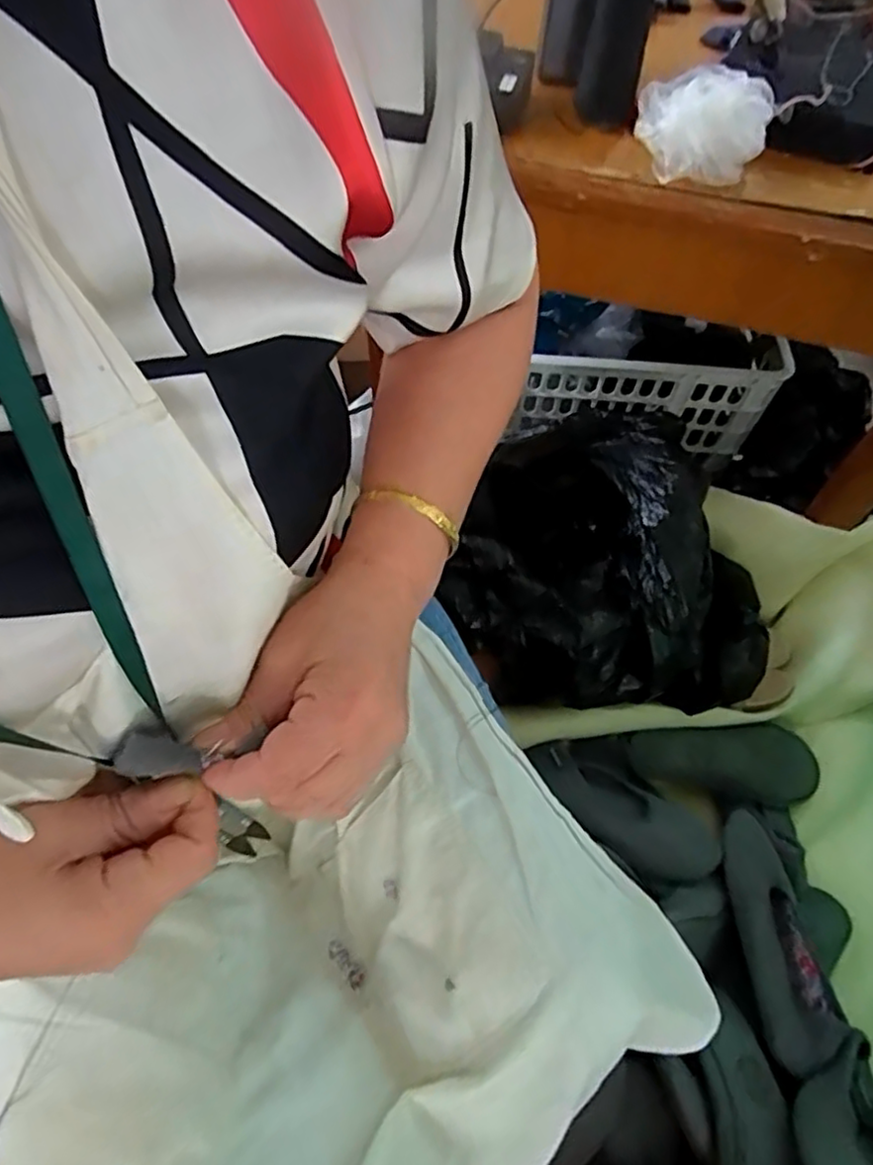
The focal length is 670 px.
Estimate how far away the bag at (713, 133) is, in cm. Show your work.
Endpoints: (635, 121), (771, 121)
Real span ≈ 10.6 cm
Apparent span = 771 − 635 = 136 px
Depth = focal length × real span / apparent span = 670 × 10.6 / 136 = 52.2 cm
